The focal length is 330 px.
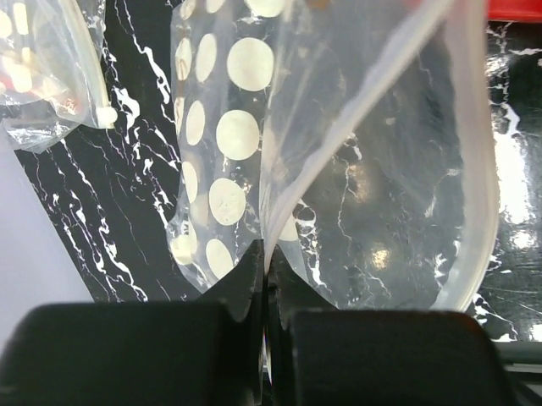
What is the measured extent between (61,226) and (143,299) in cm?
16.0

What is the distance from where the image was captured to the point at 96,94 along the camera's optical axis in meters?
0.313

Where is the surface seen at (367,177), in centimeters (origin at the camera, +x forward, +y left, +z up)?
(26.3, -7.6, 2.3)

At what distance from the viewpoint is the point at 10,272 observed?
1.513ft

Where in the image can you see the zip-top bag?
[229, 135]

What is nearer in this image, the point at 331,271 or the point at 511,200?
the point at 511,200

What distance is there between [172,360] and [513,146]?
0.833 ft

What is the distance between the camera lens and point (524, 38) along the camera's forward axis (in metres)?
0.193

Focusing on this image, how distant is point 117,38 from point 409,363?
36.7 cm

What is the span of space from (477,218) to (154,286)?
36.9 cm

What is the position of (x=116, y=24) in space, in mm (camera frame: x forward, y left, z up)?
(306, 146, 171)

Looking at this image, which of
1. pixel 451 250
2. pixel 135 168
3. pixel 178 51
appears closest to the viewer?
pixel 451 250

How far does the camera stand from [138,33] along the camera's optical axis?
300 millimetres

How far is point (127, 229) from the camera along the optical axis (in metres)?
0.408

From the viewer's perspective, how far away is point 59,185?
1.420ft

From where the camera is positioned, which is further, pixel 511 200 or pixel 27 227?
pixel 27 227

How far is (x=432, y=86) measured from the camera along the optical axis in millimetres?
224

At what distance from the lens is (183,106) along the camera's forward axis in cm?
30.1
